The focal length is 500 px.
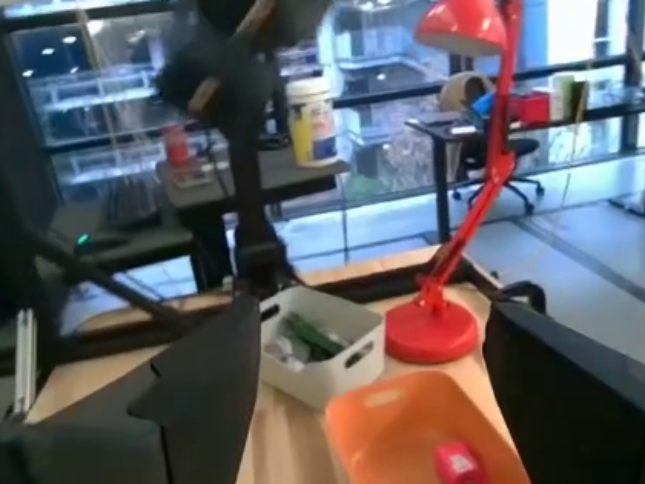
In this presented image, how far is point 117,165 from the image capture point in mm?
3501

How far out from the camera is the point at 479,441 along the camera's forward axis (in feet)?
1.62

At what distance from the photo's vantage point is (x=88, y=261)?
2.656ft

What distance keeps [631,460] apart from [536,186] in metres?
4.24

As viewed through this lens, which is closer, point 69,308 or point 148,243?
point 69,308

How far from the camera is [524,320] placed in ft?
0.30

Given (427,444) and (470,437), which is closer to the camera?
(470,437)

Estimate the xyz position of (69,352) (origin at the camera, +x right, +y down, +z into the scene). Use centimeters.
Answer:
(-41.8, 18.3, 83.5)

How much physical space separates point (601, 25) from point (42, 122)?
13.987ft

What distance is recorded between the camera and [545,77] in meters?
3.92

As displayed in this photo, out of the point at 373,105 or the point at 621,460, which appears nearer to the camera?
the point at 621,460

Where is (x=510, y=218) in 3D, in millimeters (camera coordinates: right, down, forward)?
(1395, -172, 3659)

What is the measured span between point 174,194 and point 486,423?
3.156 feet

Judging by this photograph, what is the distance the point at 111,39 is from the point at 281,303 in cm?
318.1

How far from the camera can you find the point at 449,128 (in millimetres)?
2761

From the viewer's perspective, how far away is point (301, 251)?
3313 millimetres

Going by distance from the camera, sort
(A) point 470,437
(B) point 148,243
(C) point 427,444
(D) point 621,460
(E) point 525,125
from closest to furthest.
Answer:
(D) point 621,460
(A) point 470,437
(C) point 427,444
(B) point 148,243
(E) point 525,125

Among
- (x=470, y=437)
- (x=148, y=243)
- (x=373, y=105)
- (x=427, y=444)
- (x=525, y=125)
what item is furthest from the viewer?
(x=373, y=105)

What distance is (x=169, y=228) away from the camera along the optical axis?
4.036 ft

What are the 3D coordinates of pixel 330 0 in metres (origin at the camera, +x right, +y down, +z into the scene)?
(0.006, -0.164, 0.335)

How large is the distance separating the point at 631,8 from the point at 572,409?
4.92m

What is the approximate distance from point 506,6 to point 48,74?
344.9cm

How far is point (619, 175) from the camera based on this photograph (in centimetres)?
394.8
